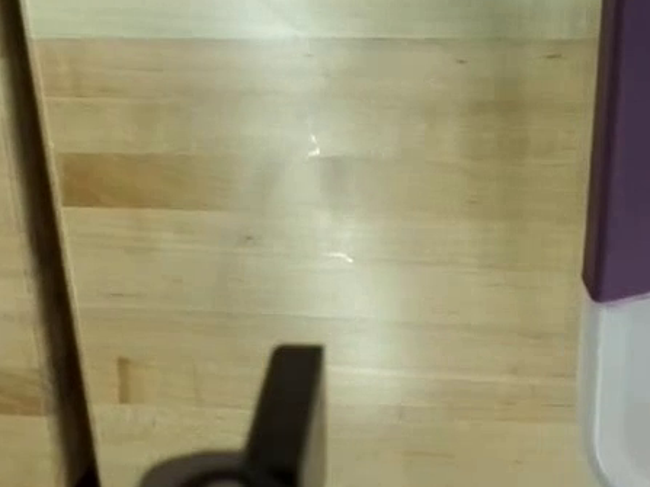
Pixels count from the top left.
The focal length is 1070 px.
(1) 1 metre: is the spot at pixel (540, 451) farther than that from the camera?
(A) Yes
(B) No
Solution: (B)
(2) Compute the depth of the spot at pixel (365, 425) in camera coordinates.
(A) 0.22 metres
(B) 0.53 metres
(C) 0.34 metres
Solution: (B)
(3) Length of the straight line joining the spot at pixel (101, 98) and the spot at pixel (365, 425)?
(A) 0.12 metres
(B) 0.33 metres
(C) 0.55 metres
(D) 0.20 metres
Solution: (D)
